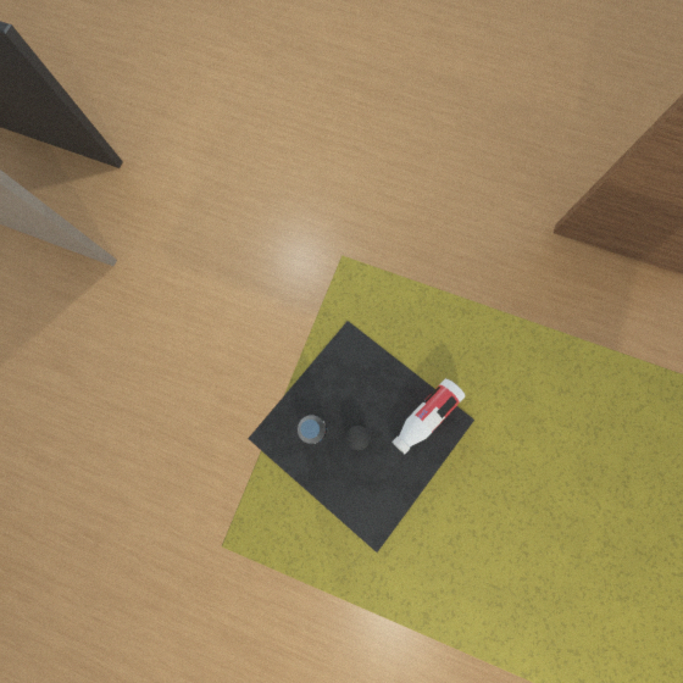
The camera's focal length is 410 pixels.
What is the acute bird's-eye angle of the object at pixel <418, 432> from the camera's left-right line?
45 deg
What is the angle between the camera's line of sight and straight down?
13 deg
